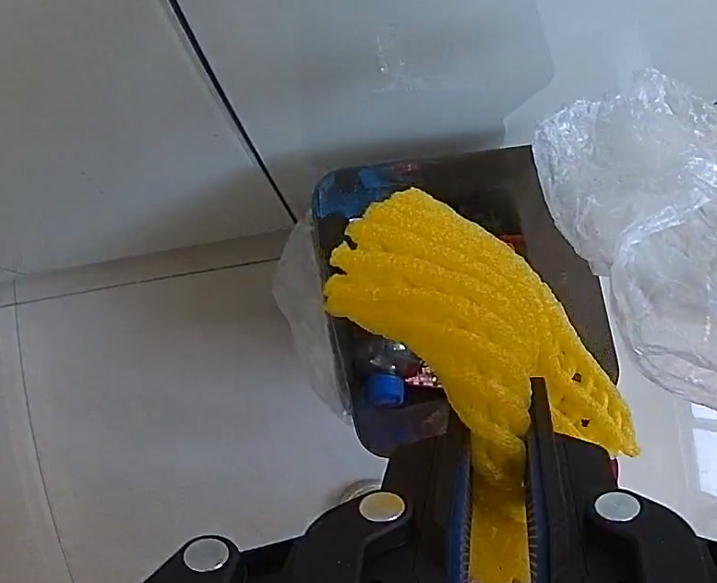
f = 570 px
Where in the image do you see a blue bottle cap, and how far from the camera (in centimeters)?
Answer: 386,392, 46 centimeters
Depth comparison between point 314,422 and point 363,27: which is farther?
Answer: point 314,422
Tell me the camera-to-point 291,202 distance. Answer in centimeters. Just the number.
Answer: 54
